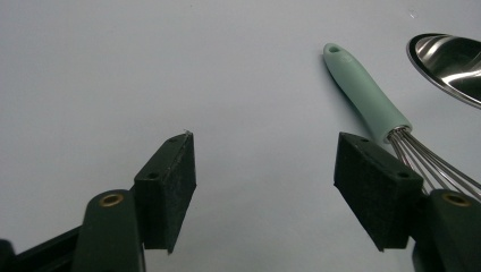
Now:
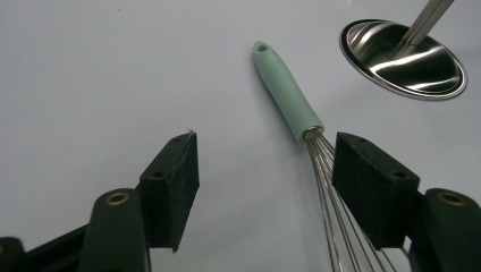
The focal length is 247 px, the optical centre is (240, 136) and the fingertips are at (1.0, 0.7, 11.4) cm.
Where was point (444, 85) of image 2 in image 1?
out of view
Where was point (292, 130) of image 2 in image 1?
[372, 130]
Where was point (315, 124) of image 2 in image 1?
[403, 123]
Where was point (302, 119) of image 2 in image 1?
[386, 119]
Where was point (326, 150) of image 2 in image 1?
[414, 150]
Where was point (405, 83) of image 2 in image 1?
[479, 96]
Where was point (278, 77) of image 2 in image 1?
[356, 77]
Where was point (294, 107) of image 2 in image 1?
[376, 106]
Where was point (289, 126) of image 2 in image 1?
[369, 126]
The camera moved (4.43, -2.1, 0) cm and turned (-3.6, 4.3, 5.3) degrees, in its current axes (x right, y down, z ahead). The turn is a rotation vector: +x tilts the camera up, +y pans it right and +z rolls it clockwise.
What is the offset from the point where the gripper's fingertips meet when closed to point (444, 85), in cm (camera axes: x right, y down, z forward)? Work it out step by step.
In image 1: out of view, so can't triangulate
Depth by eye ~ 26.0 cm
Right of the camera ~ 21.7 cm
Down from the camera ~ -5.4 cm
From the fingertips = (right, down, depth) - fingertips = (21.7, -5.4, 26.0) - (1.0, 0.7, 11.4) = (20.7, -6.1, 14.6) cm
Between the fingers? no
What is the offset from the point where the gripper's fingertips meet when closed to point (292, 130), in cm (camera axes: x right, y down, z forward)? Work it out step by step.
In image 1: (372, 130)
Lens distortion: small
Without the rotation = (372, 130) rotated by (3.6, -4.3, -5.3) degrees = (348, 104)
Shift in x = 348 - 292 = 56 px
Pixels from centre = 348 - 240 = 108 px
Depth = (focal length * move right - pixels from centre * move ahead) / shift = (247 * 4.43 - 108 * 0) / 56 = (1094.21 - 0) / 56 = 1094.21 / 56 = 19.5 cm
Right of the camera = (x - centre x) * depth / focal length = (292 - 240) * 19.5 / 247 = 4.1 cm
Down from the camera = (y - centre y) * depth / focal length = (130 - 136) * 19.5 / 247 = -0.5 cm
From the fingertips = (right, down, depth) - fingertips = (4.1, -0.5, 19.5) - (1.0, 0.7, 11.4) = (3.1, -1.2, 8.1) cm
Between the fingers? no
